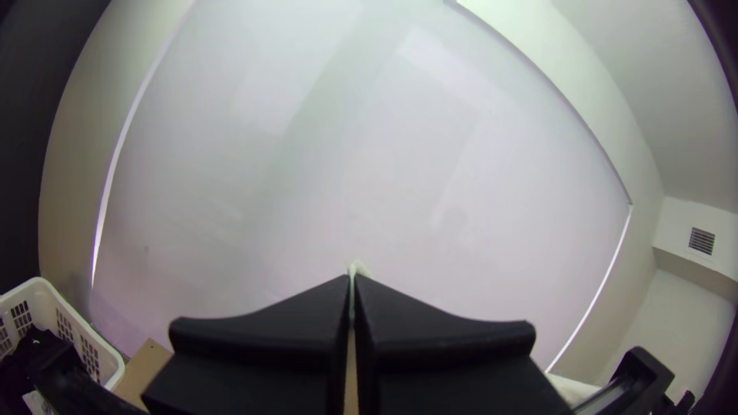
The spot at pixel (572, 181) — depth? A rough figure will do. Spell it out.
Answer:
Sixty-five centimetres.
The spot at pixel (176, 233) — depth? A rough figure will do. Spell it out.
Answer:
Fifty-nine centimetres.
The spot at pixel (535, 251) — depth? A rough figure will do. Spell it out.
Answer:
Sixty-seven centimetres.
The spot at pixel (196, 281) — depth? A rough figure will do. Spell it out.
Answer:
Sixty-one centimetres.
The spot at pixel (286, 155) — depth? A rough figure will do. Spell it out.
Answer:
Fifty-nine centimetres.
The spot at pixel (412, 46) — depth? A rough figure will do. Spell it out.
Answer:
Fifty-seven centimetres.
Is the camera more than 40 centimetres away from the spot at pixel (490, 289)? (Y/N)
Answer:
Y.
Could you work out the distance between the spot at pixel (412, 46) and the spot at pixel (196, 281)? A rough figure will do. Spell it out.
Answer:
Eighty-four centimetres.
